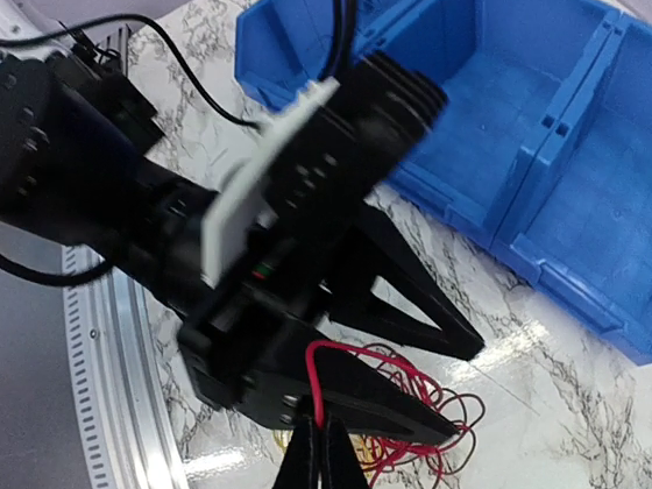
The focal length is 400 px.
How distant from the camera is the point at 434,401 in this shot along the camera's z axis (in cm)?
28.3

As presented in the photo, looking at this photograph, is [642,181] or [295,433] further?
[642,181]

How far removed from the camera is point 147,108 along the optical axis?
0.194 meters

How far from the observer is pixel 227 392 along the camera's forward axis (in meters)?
0.133

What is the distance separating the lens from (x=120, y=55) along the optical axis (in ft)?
1.984

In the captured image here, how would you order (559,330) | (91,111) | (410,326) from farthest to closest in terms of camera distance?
(559,330) → (410,326) → (91,111)

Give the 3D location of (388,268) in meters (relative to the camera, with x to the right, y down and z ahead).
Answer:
(0.026, 0.010, 0.167)

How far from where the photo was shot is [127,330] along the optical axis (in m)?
0.376

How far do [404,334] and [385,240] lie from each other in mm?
50

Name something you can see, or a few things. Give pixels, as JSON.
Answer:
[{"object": "red strand", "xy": [316, 377]}]

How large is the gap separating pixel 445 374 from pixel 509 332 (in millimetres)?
60

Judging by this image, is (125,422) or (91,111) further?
(125,422)

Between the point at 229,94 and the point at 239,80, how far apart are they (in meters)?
0.084

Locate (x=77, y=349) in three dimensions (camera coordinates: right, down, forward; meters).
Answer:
(-0.280, 0.121, 0.384)

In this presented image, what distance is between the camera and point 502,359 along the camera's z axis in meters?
0.280

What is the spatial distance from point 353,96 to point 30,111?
100 mm

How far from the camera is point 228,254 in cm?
13.2

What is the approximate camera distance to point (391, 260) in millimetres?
163
